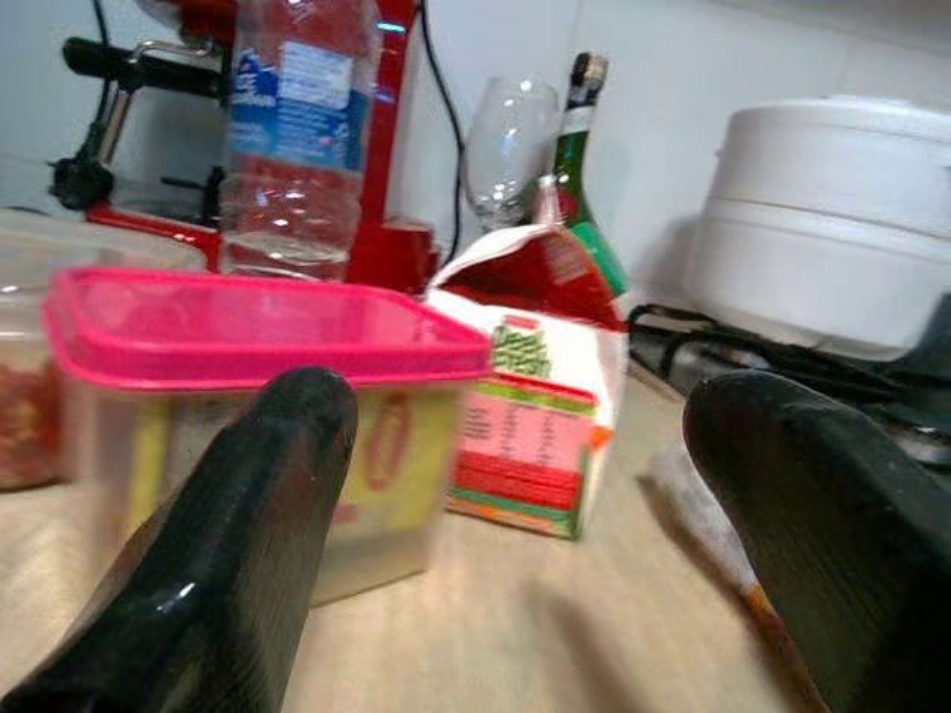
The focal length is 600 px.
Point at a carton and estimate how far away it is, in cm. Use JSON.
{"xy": [538, 403], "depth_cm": 17.9}
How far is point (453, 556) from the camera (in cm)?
17.2
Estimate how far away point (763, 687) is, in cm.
14.5
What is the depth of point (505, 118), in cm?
51.2
